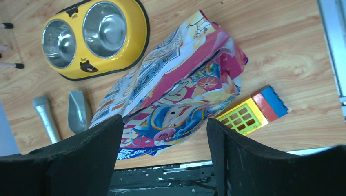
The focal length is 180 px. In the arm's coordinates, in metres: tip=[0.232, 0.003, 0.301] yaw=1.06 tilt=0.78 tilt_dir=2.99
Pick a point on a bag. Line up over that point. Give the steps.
Bag: at (180, 93)
Where the gripper would land: (183, 105)
Gap right in the image ≈ 0.001 m
Gap up in the image ≈ 0.016 m
Image right, in the arm's axes = (cos(yaw), sin(yaw)) = (cos(1.06), sin(1.06)) = (0.489, 0.872)
Image up, in the arm's axes = (-sin(yaw), cos(yaw)) = (-0.872, 0.489)
Move = gap right × image right + gap up × image up = 0.001 × (0.489, 0.872) + 0.016 × (-0.872, 0.489) = (-0.013, 0.009) m
Goal = tip + move = (0.232, 0.003) + (-0.013, 0.009) = (0.219, 0.012) m
Length of the move = √((-0.013)² + 0.009²) = 0.016 m
Lined up already (within 0.02 m)? 0.016 < 0.02, so yes
